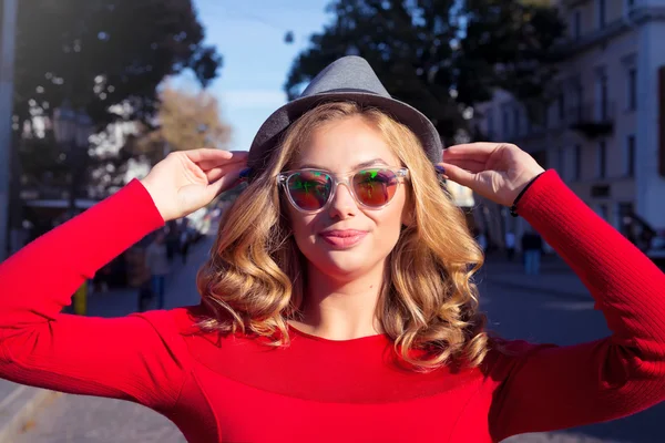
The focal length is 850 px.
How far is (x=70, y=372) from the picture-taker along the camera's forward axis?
7.02 ft

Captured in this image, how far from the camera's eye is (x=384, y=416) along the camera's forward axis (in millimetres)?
2102

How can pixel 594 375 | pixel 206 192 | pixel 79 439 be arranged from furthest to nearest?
1. pixel 79 439
2. pixel 206 192
3. pixel 594 375

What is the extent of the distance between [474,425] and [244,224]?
2.74 feet

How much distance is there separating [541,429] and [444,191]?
29.4 inches

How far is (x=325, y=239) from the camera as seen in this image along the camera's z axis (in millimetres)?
2268

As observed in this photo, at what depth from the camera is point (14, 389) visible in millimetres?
8266

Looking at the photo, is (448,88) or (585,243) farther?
(448,88)

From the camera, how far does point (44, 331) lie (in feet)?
6.97

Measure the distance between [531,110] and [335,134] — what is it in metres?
36.4

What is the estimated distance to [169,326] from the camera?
2.27 metres

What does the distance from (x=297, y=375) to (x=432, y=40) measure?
3613 cm

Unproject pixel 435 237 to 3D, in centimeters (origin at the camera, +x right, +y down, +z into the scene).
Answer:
(29, 5, 241)

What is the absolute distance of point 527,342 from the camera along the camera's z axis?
2309 millimetres

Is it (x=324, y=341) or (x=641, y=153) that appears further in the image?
(x=641, y=153)

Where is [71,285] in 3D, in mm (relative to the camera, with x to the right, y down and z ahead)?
(-660, 161, 2152)

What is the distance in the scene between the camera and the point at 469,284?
248cm

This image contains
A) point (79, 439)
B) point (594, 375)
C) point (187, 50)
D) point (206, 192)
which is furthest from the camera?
point (187, 50)

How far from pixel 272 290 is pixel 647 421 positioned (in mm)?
5741

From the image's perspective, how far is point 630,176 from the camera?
36469 mm

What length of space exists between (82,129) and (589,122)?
27.5 meters

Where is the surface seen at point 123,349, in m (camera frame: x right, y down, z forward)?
(-0.53, 0.33, 2.17)

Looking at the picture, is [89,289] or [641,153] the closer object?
[89,289]
